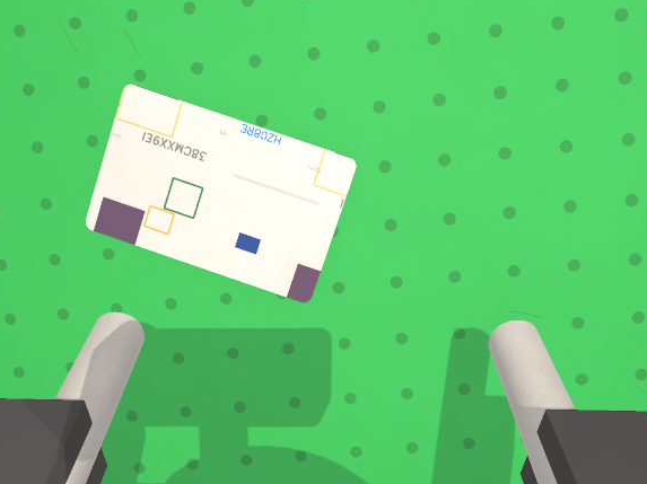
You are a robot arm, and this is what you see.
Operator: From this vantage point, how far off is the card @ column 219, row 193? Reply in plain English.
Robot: The distance from the camera to the card @ column 219, row 193 is 18.0 centimeters.
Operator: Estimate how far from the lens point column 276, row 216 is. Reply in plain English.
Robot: The distance from the camera to point column 276, row 216 comes out to 18.0 centimeters.
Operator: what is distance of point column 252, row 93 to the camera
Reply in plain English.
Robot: Along the camera's viewing axis, point column 252, row 93 is 17.7 centimeters out.
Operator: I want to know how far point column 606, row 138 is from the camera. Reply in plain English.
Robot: Seen from the camera, point column 606, row 138 lies at a depth of 17.3 centimeters.
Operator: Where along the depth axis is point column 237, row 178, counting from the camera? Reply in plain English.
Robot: The distance from the camera to point column 237, row 178 is 18.0 centimeters.
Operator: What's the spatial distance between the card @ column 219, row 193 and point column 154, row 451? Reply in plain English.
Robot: Measured in 3D, the distance from the card @ column 219, row 193 to point column 154, row 451 is 10.0 centimeters.
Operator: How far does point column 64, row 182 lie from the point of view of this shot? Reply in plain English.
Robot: Point column 64, row 182 appears at a camera distance of 18.4 centimeters.
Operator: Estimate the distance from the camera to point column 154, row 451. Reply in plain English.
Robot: Seen from the camera, point column 154, row 451 lies at a depth of 19.3 centimeters.
